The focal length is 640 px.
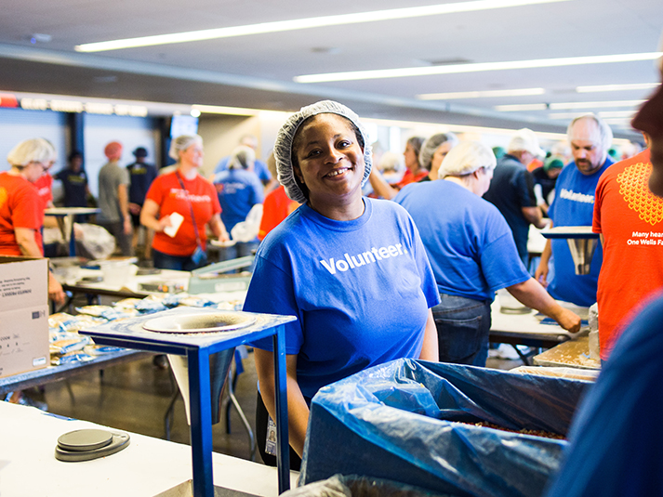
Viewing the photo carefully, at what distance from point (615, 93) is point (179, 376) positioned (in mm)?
12734

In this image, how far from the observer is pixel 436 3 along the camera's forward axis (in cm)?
546

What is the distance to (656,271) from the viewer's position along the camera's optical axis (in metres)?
2.07

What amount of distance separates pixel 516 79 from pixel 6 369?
9.43 metres

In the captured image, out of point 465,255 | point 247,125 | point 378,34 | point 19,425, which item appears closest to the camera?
point 19,425

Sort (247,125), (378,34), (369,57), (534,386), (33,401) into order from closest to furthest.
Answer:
(534,386), (33,401), (378,34), (369,57), (247,125)

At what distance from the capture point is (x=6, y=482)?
1.40m

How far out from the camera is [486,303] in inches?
110

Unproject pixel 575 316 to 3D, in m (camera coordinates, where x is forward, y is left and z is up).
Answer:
(2.79, -1.06, -0.30)

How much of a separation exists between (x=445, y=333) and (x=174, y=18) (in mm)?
4526

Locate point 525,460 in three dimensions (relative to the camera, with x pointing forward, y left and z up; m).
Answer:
(0.80, -0.24, -0.27)

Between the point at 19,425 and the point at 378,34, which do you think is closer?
the point at 19,425

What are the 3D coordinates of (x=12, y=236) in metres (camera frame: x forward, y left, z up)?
(3.93, 1.95, 0.07)

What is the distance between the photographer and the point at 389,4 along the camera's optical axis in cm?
549

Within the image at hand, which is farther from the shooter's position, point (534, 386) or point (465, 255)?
point (465, 255)

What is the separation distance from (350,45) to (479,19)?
1.75 meters

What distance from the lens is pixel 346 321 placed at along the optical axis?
1474 millimetres

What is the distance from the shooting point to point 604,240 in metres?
2.29

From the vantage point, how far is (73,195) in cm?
1068

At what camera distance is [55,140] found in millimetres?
12544

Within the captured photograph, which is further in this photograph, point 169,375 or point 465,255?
point 169,375

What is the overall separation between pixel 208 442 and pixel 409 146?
16.1ft

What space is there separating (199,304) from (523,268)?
177 cm
